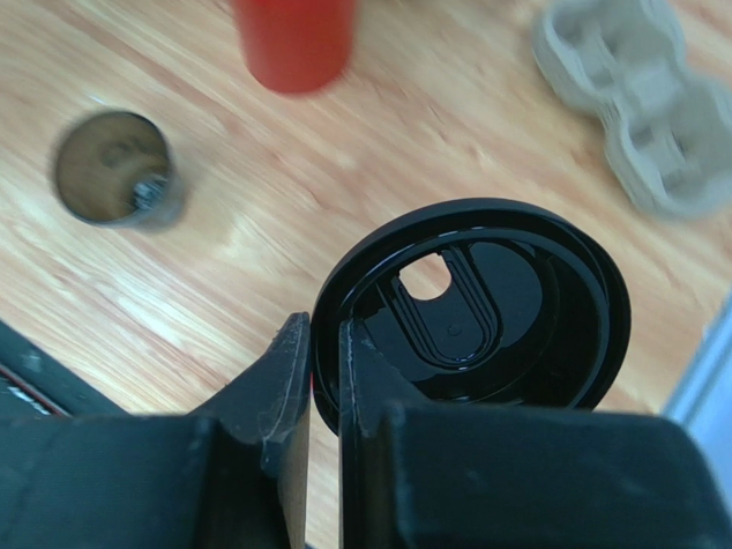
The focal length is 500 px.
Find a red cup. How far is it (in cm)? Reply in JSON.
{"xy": [292, 26], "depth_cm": 35.6}
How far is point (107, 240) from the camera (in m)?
0.450
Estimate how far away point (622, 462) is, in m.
0.032
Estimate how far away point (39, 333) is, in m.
0.440
